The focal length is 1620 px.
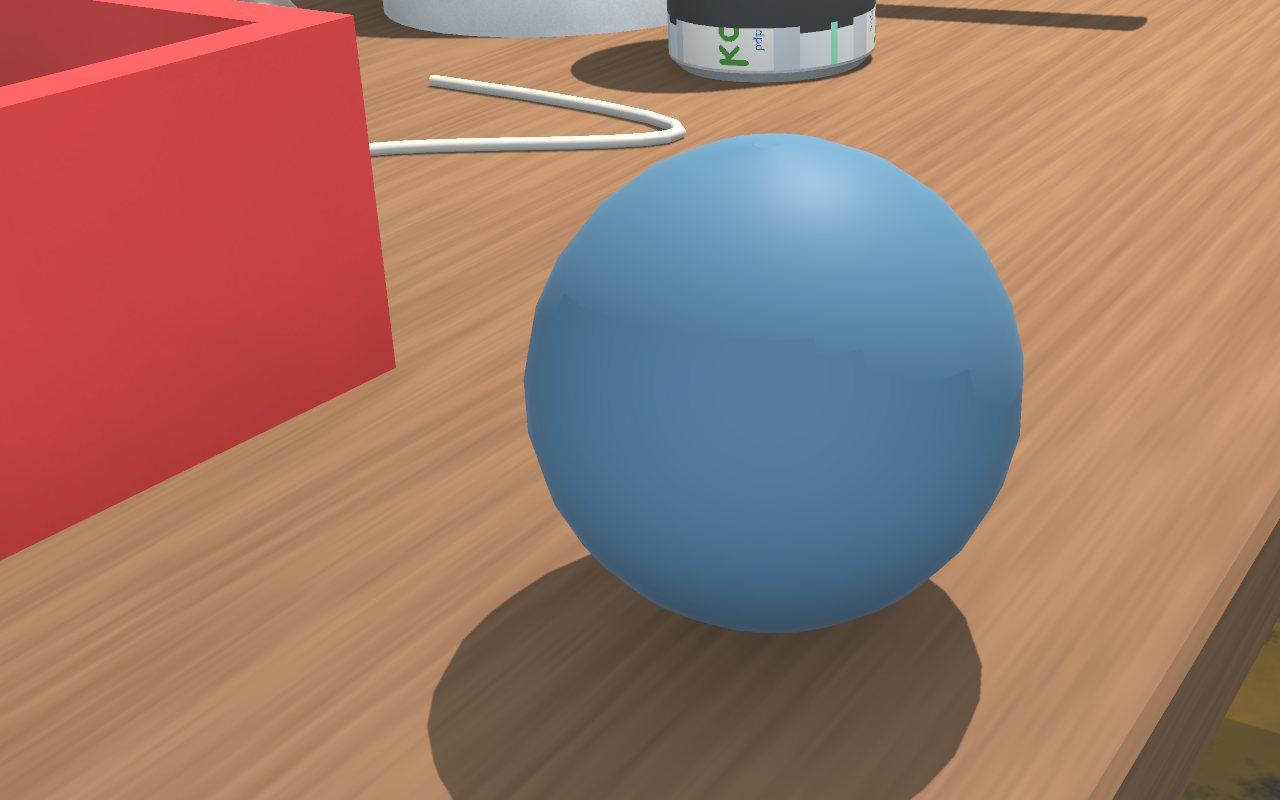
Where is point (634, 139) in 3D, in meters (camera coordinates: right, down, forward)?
(-0.002, -0.079, 0.489)

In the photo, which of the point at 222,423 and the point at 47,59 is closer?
the point at 222,423

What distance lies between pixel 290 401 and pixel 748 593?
0.138m

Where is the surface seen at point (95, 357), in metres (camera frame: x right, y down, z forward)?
(-0.096, -0.007, 0.284)

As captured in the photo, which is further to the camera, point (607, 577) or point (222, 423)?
point (222, 423)

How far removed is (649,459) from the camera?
0.691 feet

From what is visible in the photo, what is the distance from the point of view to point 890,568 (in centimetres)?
21.8

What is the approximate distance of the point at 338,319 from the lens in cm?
33.0

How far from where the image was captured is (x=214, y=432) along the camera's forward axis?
31.0cm

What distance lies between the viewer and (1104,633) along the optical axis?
0.794 feet

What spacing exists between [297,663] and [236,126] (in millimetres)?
107

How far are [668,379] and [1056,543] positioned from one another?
9.2 cm

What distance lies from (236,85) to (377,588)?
0.099 meters

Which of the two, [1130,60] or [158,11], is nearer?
[158,11]

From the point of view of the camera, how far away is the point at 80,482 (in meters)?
0.288

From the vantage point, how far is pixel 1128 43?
58.3 cm

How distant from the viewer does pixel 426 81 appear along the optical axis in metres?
0.581
